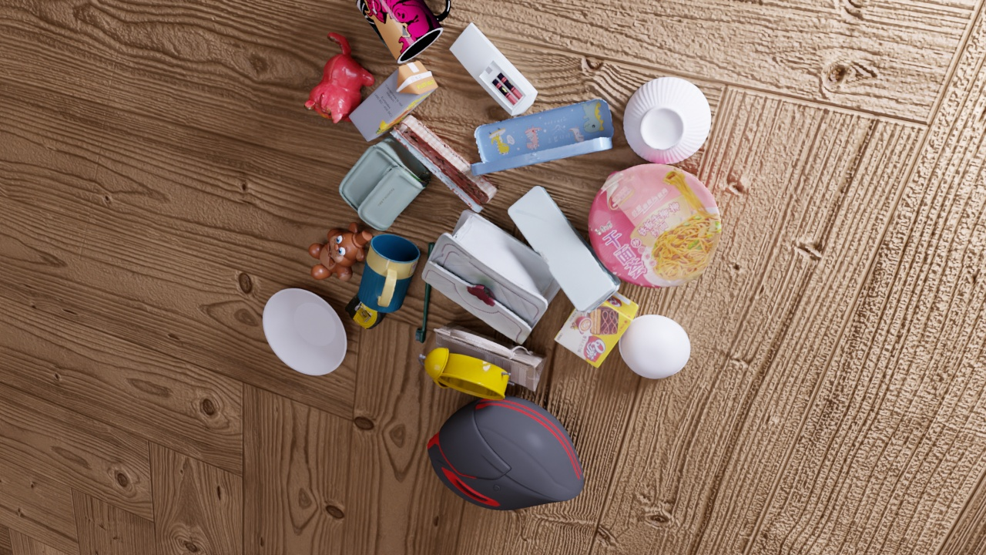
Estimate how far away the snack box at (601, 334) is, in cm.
109.6
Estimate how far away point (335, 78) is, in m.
1.02
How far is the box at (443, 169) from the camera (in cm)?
109.1
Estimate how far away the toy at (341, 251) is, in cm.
118.8
